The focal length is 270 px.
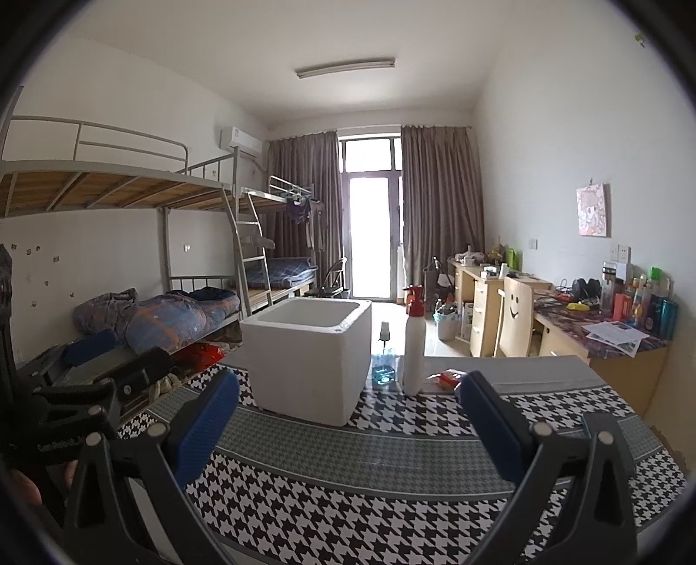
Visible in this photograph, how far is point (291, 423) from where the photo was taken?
38.6cm

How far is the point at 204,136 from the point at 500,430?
3718 mm

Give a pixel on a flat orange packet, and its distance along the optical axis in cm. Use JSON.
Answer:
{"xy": [448, 378], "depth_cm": 46.7}

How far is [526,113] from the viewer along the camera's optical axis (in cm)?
153.7

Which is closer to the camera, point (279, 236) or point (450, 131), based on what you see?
point (450, 131)

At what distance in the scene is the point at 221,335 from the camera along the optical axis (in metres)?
2.459

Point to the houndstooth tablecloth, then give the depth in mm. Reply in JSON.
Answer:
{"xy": [370, 500], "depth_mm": 239}

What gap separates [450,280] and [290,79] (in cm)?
331.8

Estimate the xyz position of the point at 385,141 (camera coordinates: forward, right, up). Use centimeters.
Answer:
(368.0, 57.6, 244.3)

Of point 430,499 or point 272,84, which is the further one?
point 272,84

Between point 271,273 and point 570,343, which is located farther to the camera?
point 271,273

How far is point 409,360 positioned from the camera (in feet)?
1.467

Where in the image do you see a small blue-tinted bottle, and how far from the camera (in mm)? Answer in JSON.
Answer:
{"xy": [385, 365], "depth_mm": 507}

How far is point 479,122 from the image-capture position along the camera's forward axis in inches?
113.63

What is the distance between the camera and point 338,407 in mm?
369

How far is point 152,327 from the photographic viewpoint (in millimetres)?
1111

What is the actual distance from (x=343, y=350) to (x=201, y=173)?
309.8cm

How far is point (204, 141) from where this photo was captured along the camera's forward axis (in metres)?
2.562

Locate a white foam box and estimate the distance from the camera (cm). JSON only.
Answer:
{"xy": [305, 361], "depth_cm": 36.5}

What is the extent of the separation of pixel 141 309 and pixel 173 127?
89.61 inches

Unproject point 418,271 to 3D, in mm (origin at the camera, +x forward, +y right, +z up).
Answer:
(3784, 1017, 354)

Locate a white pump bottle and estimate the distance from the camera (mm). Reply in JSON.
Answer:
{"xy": [413, 348], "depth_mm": 442}
